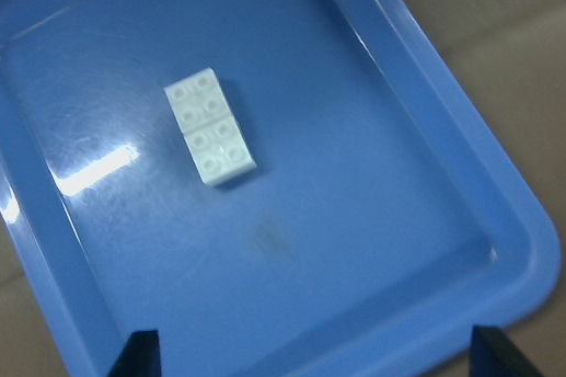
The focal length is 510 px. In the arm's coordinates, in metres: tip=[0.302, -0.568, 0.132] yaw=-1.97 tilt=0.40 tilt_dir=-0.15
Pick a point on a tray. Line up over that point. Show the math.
Tray: pixel (305, 284)
Spot straight below the gripper: (322, 320)
Error right in the picture ≈ -0.009 m
Error up in the picture ≈ 0.020 m
Picture right, in the arm's axes = (cos(yaw), sin(yaw)) = (cos(-1.97), sin(-1.97)) = (-0.389, -0.921)
Picture up, in the arm's axes = (-sin(yaw), cos(yaw)) = (0.921, -0.389)
Move = error right × picture right + error up × picture up = -0.009 × (-0.389, -0.921) + 0.020 × (0.921, -0.389) = (0.022, 0.001) m
Target = tip + move = (0.302, -0.568) + (0.022, 0.001) = (0.324, -0.567) m
Distance to move = √(0.022² + 0.001²) = 0.022 m
Lined up before moving (within 0.02 m)? 0.022 ≥ 0.02, so no
